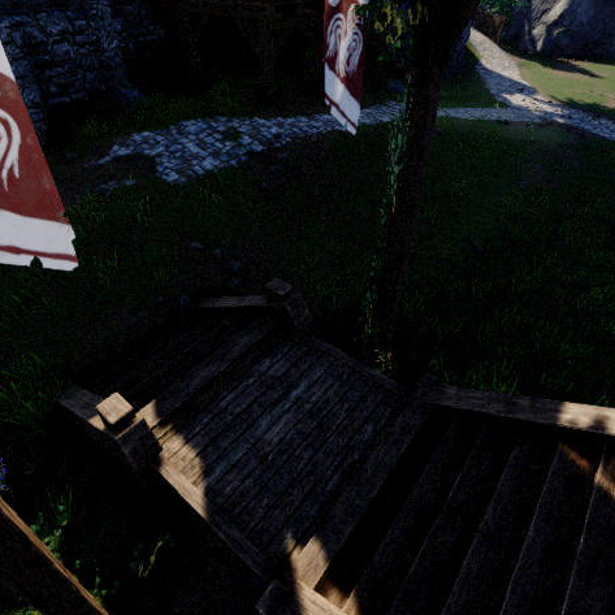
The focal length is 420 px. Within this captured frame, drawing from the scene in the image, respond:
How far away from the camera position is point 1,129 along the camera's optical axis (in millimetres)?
2234

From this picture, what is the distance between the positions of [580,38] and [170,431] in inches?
1828

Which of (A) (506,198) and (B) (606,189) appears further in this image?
(B) (606,189)

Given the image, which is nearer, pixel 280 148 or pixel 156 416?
pixel 156 416

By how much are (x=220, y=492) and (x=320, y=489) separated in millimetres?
1161

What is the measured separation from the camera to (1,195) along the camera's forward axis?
239cm

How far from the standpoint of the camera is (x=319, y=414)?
577 cm

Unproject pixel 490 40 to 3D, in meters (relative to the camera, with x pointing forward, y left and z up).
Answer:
(36.87, -16.71, 24.43)

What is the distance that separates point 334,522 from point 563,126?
25.1 metres

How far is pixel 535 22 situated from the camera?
37.7m

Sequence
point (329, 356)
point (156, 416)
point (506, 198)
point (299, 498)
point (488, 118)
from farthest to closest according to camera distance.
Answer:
point (488, 118) → point (506, 198) → point (329, 356) → point (156, 416) → point (299, 498)

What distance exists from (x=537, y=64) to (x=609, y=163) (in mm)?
21357

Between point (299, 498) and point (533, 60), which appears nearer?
point (299, 498)

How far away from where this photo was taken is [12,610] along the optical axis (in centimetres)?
491

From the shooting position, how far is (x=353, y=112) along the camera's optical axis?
4.93 meters

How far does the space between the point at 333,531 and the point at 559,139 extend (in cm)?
2214

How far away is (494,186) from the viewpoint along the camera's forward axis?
51.1 ft

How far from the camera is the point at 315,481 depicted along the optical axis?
509cm

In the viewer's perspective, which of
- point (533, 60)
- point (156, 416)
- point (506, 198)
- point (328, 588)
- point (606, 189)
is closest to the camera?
point (328, 588)

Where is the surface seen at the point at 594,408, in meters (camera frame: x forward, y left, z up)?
(4.59, -3.02, -1.05)

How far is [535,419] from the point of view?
4.78 meters

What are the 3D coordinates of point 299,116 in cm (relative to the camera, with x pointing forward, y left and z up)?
(1398, 29, 666)

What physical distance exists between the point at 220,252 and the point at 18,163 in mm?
7294
